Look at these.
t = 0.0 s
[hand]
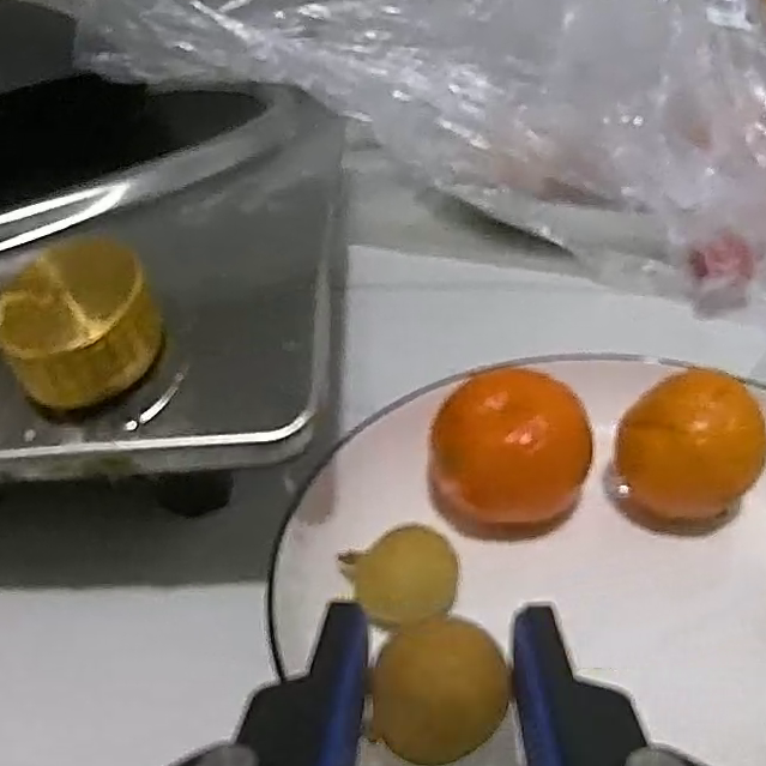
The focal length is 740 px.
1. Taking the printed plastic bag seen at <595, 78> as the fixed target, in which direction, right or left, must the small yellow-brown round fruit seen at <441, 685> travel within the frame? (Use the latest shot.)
Right.
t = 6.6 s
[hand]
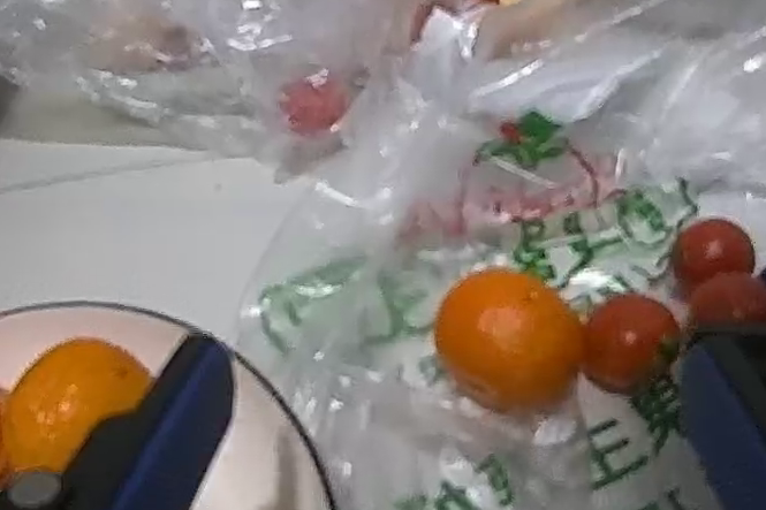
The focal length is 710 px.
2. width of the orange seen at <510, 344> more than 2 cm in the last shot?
Yes.
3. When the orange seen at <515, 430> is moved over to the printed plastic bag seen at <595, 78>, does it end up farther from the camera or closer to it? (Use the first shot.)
Farther.
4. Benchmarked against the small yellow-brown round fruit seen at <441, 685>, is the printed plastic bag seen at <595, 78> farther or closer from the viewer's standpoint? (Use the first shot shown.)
Farther.
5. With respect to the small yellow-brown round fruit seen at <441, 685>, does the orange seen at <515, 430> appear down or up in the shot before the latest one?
Up.
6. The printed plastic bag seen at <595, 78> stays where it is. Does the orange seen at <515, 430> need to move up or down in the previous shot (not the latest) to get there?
Up.
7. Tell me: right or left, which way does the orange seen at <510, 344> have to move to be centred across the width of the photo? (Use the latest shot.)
Left.
